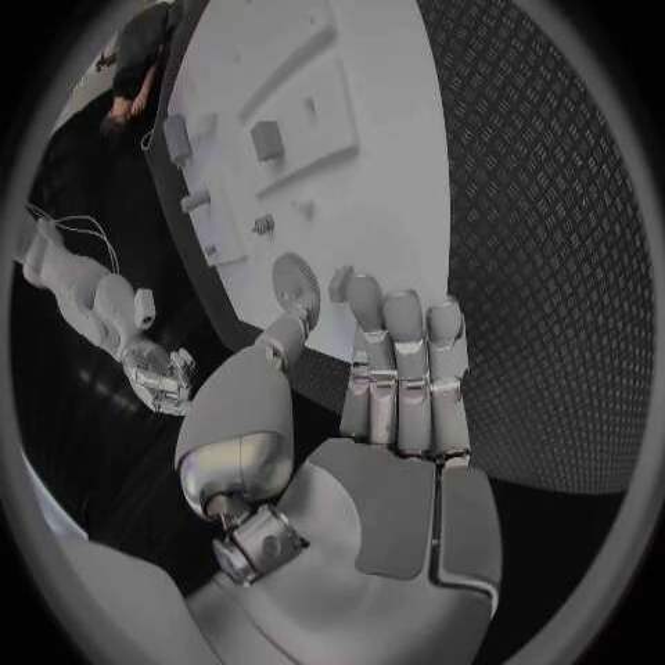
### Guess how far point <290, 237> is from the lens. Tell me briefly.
From the viewpoint of this photo, point <290, 237> is 16.6 centimetres away.

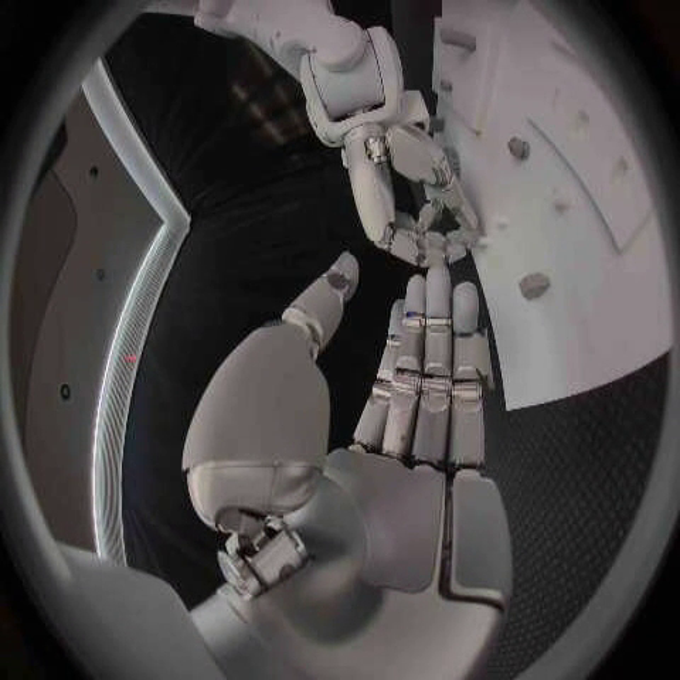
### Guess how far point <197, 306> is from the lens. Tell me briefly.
From the viewpoint of this photo, point <197, 306> is 92.8 centimetres away.

